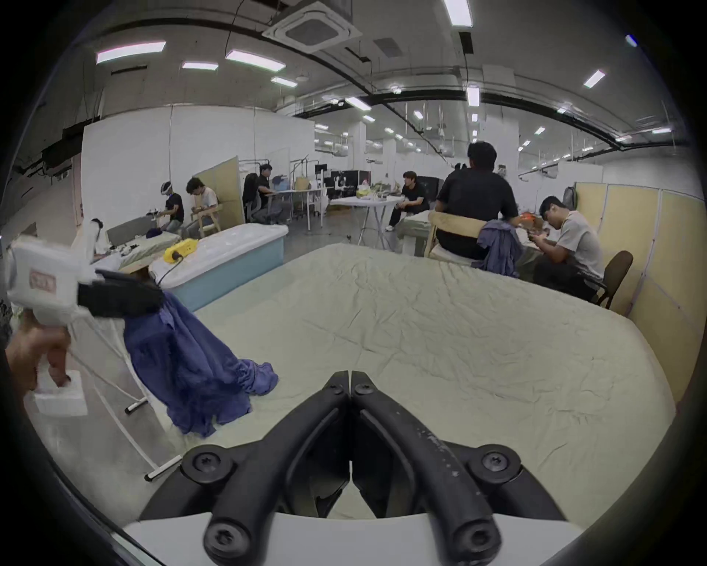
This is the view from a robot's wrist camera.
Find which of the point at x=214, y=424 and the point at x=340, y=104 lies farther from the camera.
The point at x=340, y=104.
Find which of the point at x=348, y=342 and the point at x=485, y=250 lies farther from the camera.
The point at x=485, y=250.
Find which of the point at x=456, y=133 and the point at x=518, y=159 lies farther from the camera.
The point at x=456, y=133.
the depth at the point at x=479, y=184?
About 101.0 cm.
